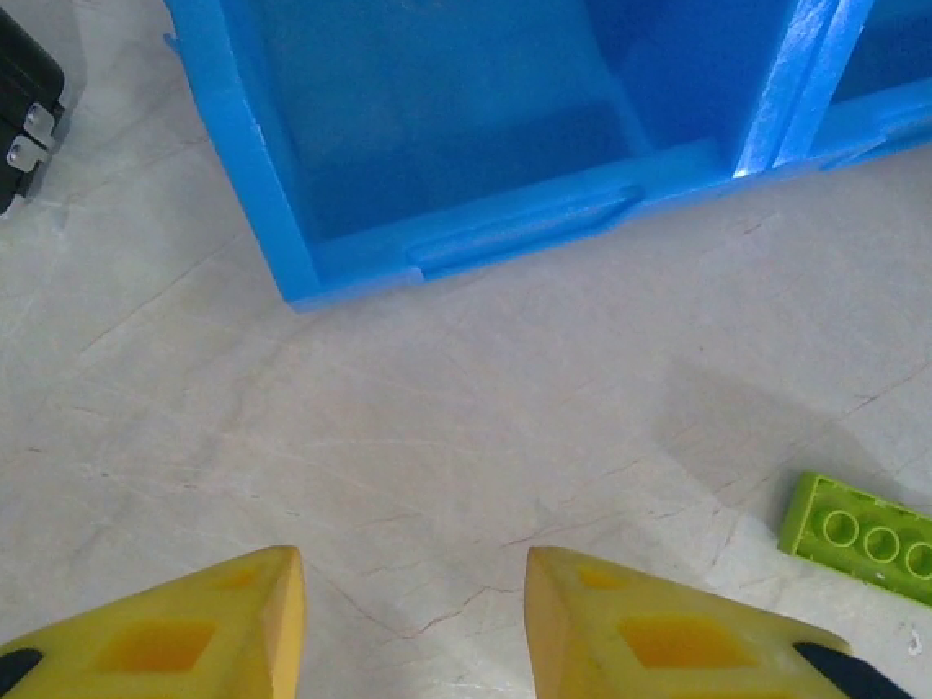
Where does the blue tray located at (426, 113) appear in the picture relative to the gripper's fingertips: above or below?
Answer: Above.
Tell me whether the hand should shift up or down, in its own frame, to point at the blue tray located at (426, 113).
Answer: Up.
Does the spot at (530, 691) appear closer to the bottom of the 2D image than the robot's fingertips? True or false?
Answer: True.
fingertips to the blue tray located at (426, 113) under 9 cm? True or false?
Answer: False.
